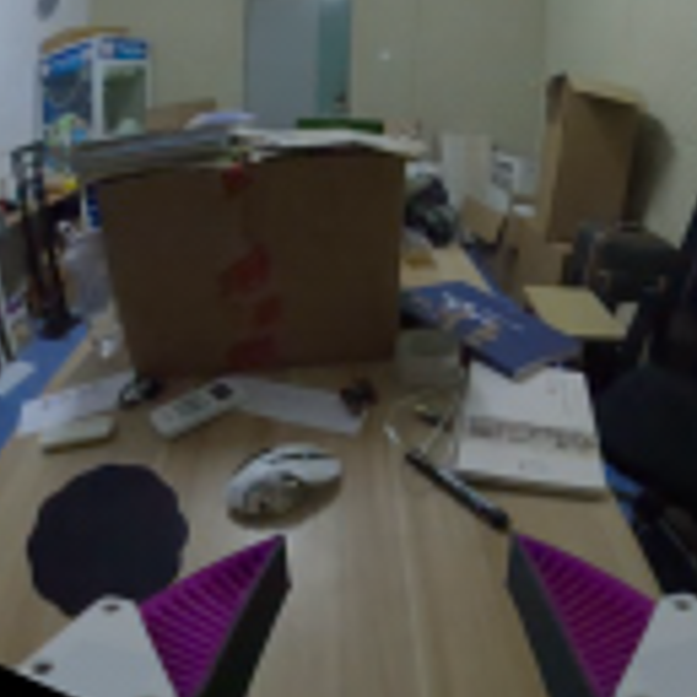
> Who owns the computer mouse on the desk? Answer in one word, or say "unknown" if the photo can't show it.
Unknown
> Range to the grey-white mouse at pixel (x=283, y=478), in inches? Number only.
18.5
> Does the gap between the lens and the pen at pixel (x=445, y=488) exceed 40 in? (Y/N)
N
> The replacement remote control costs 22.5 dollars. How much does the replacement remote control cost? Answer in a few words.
22.5 dollars
> What's farther from the viewpoint: the notebook at pixel (x=526, y=429) or the wooden table at pixel (x=370, y=624)?
notebook
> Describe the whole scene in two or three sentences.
A cluttered wooden desk holds a computer mouse, a remote control, a pen, some books and a round dark mat. A big cardboard box sits at the back of the desk with things piled on top. Behind it is a messy room with more cardboard boxes and a door.
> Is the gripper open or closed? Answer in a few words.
It is open.
